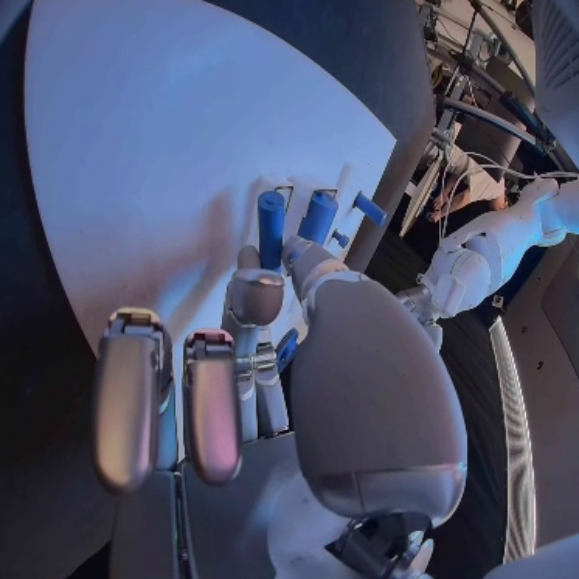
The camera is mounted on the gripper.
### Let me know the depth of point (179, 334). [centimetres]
Around 13.5 centimetres.

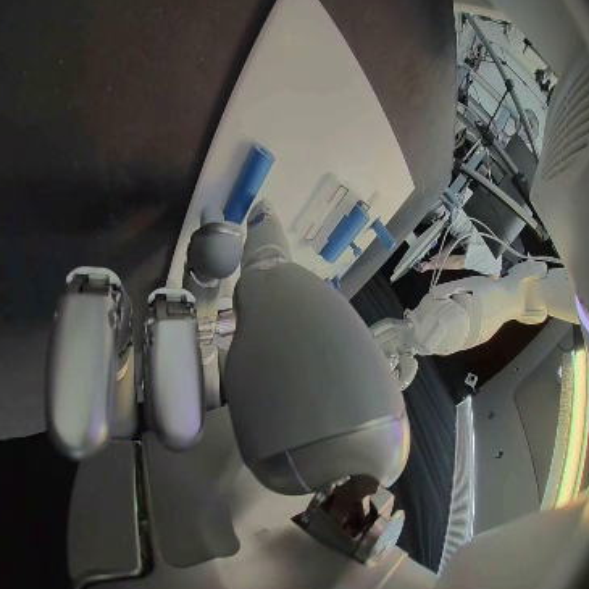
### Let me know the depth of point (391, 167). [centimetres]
Around 24.7 centimetres.

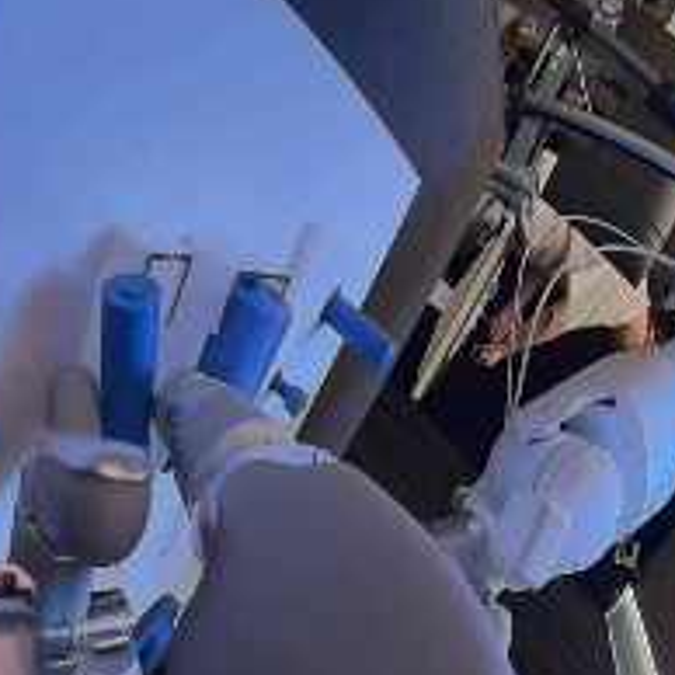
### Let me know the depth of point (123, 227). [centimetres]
Around 11.7 centimetres.

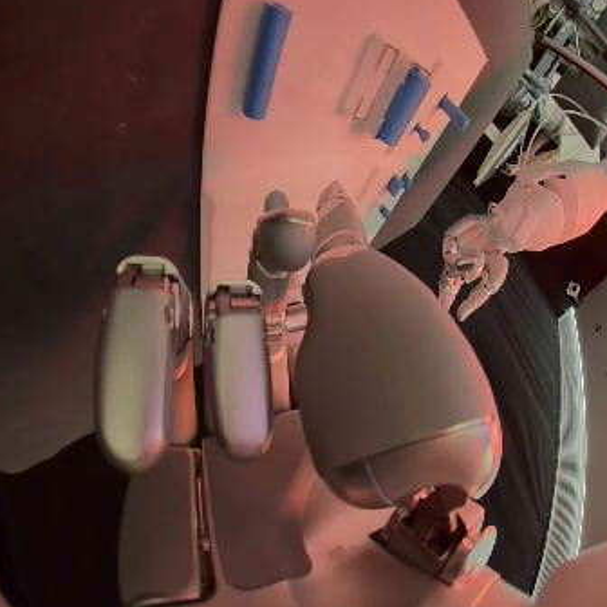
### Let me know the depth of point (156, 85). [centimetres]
Around 8.6 centimetres.

